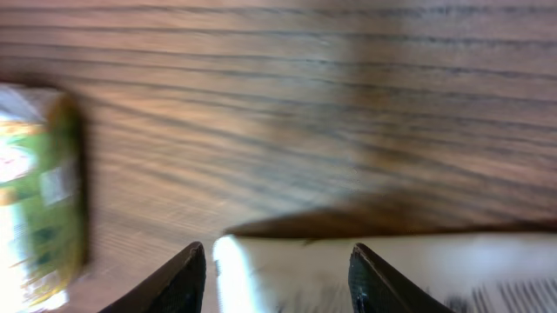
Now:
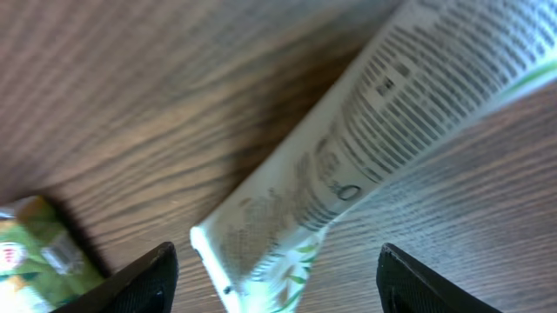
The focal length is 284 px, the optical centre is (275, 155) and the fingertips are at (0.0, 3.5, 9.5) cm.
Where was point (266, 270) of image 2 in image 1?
out of view
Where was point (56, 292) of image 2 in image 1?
[36, 220]
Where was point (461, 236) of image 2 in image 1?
out of view
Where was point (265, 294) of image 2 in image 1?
out of view
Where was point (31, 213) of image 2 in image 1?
[57, 120]
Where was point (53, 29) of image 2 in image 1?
out of view
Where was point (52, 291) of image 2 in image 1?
[33, 219]
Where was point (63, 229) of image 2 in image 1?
[76, 153]
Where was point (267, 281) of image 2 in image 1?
out of view
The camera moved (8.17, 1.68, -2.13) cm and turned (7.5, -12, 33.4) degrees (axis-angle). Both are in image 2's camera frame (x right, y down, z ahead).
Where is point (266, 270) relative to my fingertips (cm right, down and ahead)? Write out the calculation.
In image 1: out of view, so can't triangulate
Estimated depth ≈ 11.9 cm
Right of the camera = (x - centre x) * depth / focal length = (266 - 275) * 11.9 / 284 = -0.4 cm
Down from the camera = (y - centre y) * depth / focal length = (270 - 155) * 11.9 / 284 = 4.8 cm
Offset = (right, down, depth) - fingertips = (-0.4, 4.8, 11.9) - (0.0, 3.5, 9.5) = (-0.4, 1.3, 2.4) cm
Between the fingers? no
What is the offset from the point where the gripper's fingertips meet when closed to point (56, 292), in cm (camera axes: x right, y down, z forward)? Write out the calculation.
In image 1: (36, 220)
Lens distortion: small
Without the rotation = (36, 220) rotated by (-7.5, 12, -33.4) degrees = (186, 348)
Parallax in x = 186 - 56 = 130 px
Pixels from centre = 186 - 275 = -89 px
Depth = (focal length * move right - pixels from centre * move ahead) / parallax = (284 * 8.17 - (-89) * (-2.13)) / 130 = (2320.28 - 189.57) / 130 = 2130.71 / 130 = 16.4 cm
Right of the camera ≈ -12.9 cm
Down from the camera ≈ 8.1 cm
Offset = (right, down, depth) - fingertips = (-12.9, 8.1, 16.4) - (0.0, 3.5, 9.5) = (-12.9, 4.6, 6.9) cm
Between the fingers? no
